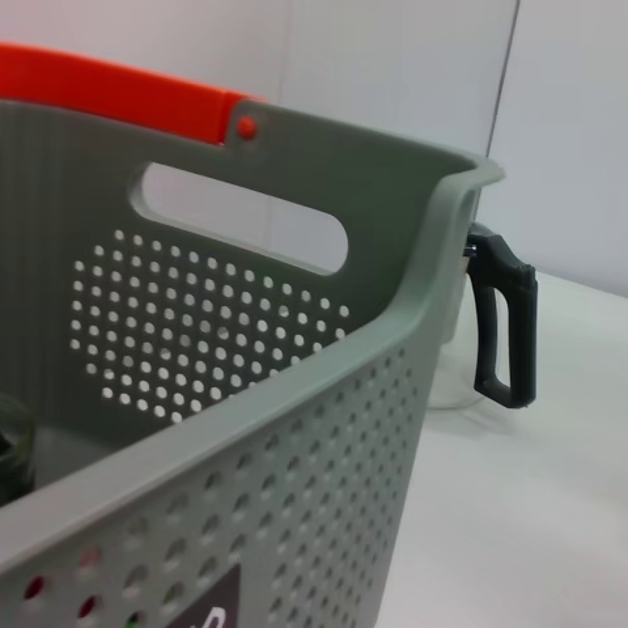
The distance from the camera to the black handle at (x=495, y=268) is 48 centimeters.
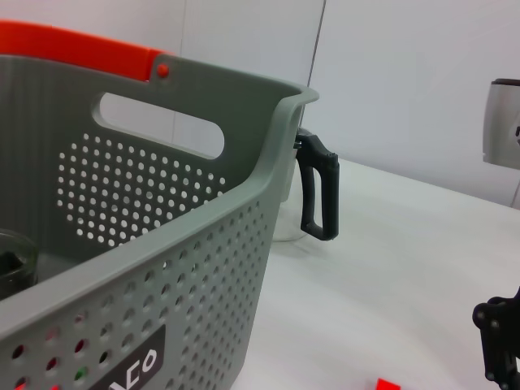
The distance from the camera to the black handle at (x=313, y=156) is 49 centimeters.
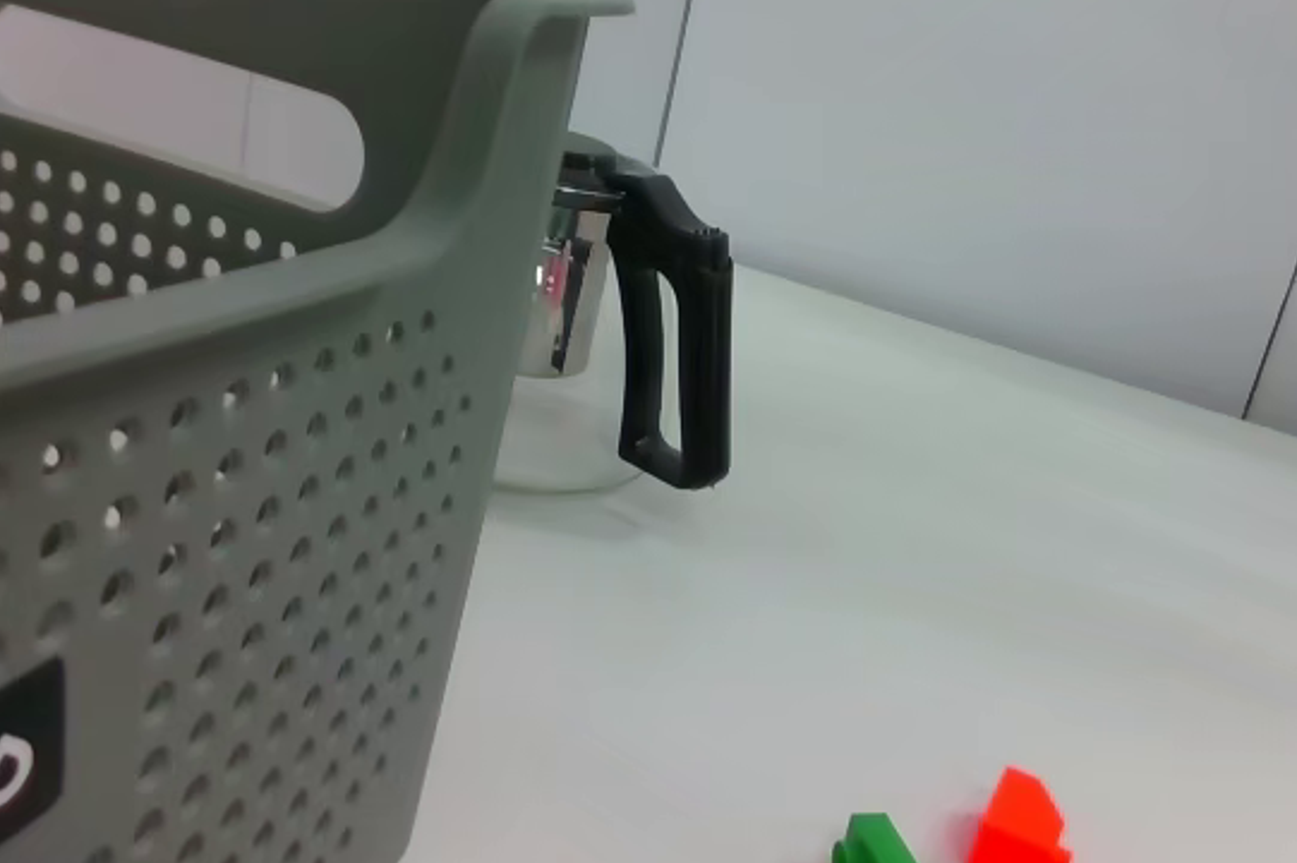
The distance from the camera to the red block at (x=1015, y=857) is 36 centimeters.
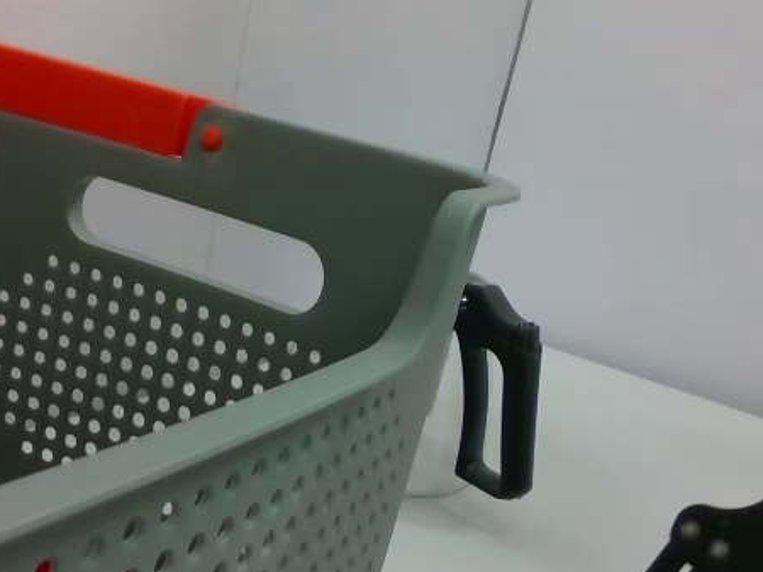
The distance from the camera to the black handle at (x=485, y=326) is 51 centimeters.
